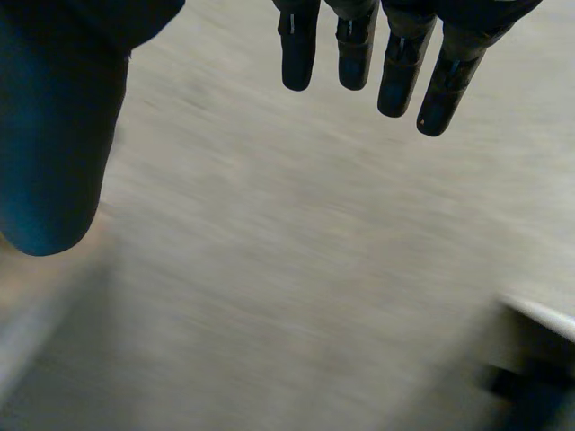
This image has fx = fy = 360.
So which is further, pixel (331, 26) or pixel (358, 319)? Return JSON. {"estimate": "pixel (358, 319)"}
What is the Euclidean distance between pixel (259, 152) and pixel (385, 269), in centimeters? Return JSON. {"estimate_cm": 41.2}
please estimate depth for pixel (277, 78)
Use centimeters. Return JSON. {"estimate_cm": 66.9}
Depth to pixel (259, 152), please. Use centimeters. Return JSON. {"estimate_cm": 69.5}
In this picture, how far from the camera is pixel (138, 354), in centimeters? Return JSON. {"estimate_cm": 73.8}
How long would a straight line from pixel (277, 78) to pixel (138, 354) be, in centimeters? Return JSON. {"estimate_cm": 62.8}
